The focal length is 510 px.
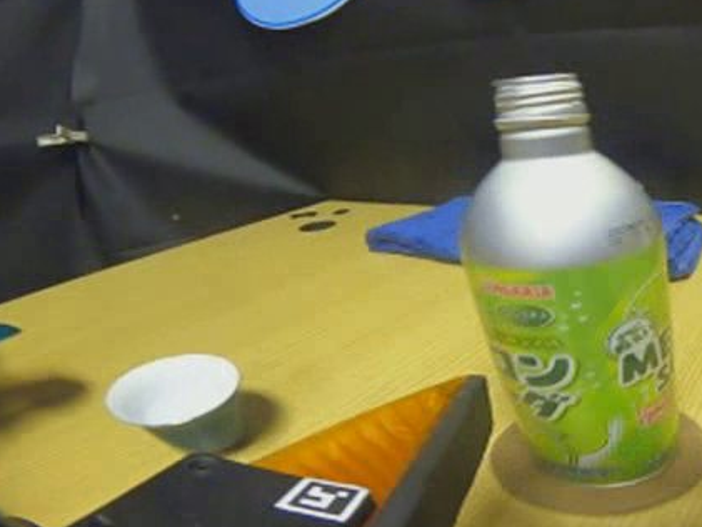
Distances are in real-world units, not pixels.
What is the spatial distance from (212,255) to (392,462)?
2.079ft

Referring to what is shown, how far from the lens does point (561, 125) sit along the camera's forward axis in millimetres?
128

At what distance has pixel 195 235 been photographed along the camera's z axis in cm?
90.5

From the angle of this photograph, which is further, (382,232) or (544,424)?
(382,232)

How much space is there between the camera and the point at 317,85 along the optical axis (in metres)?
0.696

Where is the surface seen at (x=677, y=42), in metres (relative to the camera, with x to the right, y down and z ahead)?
(0.276, -0.233, 0.344)

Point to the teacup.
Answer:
(174, 396)

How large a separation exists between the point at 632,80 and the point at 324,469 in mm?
471

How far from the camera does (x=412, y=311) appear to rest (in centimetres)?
38.8

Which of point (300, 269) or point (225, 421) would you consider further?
point (300, 269)

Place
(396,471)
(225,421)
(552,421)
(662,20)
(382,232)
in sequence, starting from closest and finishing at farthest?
(396,471), (552,421), (225,421), (662,20), (382,232)

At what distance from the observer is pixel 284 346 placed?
14.97 inches

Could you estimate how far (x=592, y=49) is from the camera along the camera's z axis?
0.407m

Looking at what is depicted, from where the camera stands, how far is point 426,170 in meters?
0.658

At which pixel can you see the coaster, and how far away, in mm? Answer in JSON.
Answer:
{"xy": [524, 477], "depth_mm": 190}

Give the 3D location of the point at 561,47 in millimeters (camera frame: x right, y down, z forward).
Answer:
(192, -246, 428)

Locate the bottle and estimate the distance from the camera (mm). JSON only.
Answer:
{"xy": [571, 296], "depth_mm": 130}

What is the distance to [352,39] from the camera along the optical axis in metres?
0.602

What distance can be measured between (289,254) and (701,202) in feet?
1.555

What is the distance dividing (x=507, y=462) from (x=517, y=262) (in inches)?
4.84
